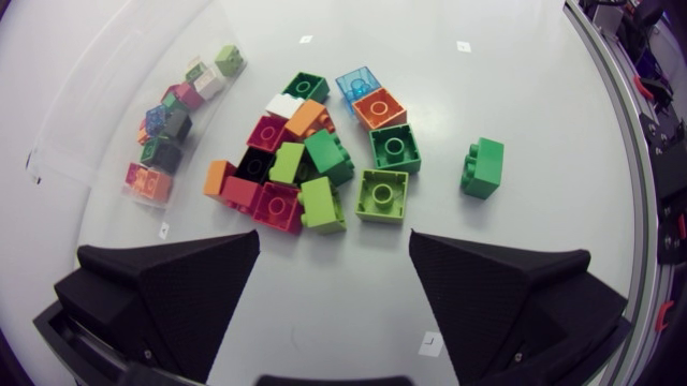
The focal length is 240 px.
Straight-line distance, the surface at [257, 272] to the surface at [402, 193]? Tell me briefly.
Close to 129 millimeters.

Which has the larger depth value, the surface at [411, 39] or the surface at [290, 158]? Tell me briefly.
That would be the surface at [411, 39].

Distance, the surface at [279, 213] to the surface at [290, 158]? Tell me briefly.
It's about 41 millimeters.

